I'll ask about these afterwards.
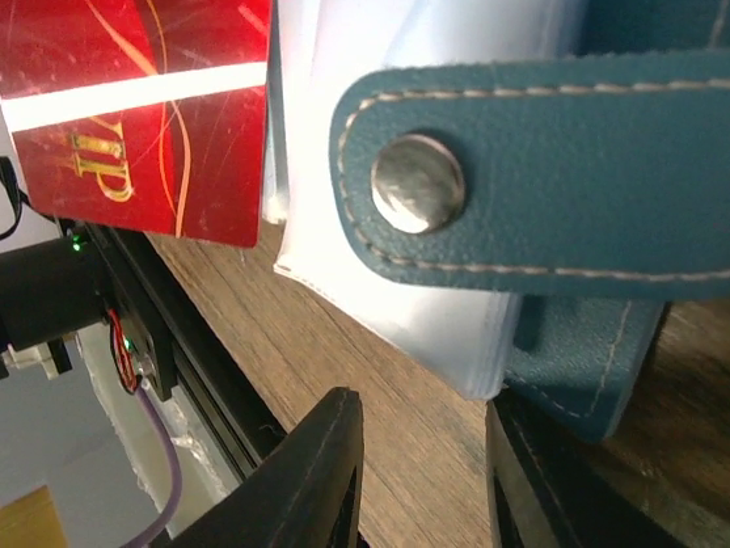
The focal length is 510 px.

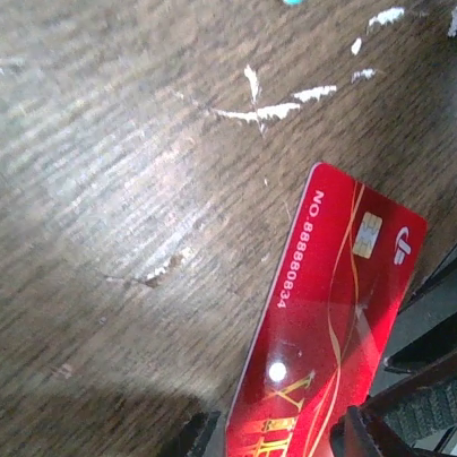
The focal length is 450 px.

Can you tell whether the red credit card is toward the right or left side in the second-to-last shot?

left

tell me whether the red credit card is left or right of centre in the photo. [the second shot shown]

right

